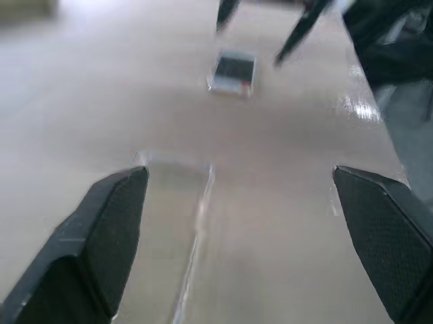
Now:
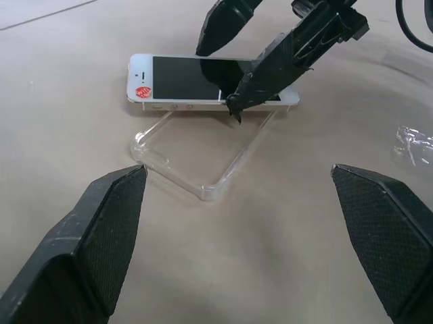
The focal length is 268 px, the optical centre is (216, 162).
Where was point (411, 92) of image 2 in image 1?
[336, 136]
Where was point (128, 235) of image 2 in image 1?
on the gripper
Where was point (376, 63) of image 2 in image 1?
[299, 111]
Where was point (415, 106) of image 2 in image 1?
[343, 151]
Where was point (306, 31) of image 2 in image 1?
moved
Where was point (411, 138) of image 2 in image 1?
hidden
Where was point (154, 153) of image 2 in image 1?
hidden
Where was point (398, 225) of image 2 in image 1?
on the gripper
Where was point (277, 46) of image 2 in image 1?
moved
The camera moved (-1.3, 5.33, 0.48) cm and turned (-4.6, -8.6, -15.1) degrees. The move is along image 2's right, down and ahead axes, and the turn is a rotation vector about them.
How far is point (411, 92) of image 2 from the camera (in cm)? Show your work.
Same point in image 1: (336, 136)
Lens distortion: small
Corrected for the turn = (336, 136) rotated by (4.6, 8.6, 15.1) degrees = (395, 152)
Shift in y = 152 - 92 = 60 px
Pixels from centre = 152 - 162 = -10 px
Depth = (focal length * move down - pixels from centre * move ahead) / shift = (268 * 5.33 - (-10) * 0.48) / 60 = (1428.44 - (-4.8)) / 60 = 1433.24 / 60 = 23.9 cm
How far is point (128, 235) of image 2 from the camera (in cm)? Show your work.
Same point in image 1: it moves with the camera, so can't triangulate
Depth: about 8.0 cm
